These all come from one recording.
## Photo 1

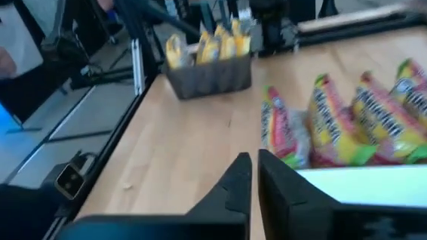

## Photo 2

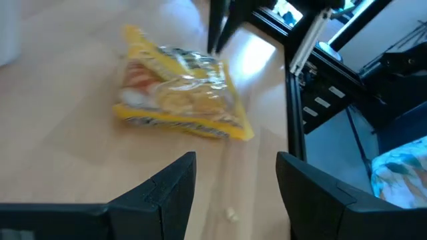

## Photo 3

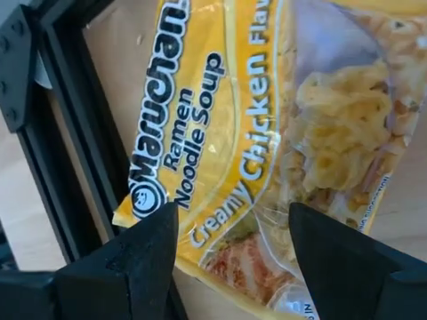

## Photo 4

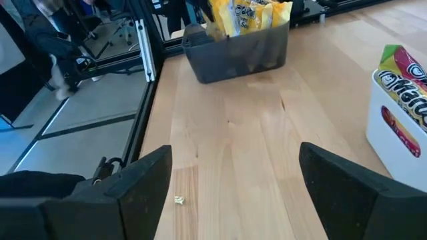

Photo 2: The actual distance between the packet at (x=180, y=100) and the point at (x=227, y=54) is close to 194 millimeters.
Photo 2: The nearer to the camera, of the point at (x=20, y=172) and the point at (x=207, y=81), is the point at (x=20, y=172).
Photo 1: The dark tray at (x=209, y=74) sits 533 millimeters from the camera.
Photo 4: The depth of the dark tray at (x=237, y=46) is 388 millimeters.
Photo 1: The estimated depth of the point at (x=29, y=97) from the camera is 2609 millimeters.
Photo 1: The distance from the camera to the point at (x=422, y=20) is 587 millimeters.
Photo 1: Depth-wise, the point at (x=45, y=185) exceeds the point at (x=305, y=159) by 123 millimeters.
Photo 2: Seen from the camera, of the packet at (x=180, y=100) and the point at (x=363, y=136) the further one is the point at (x=363, y=136).
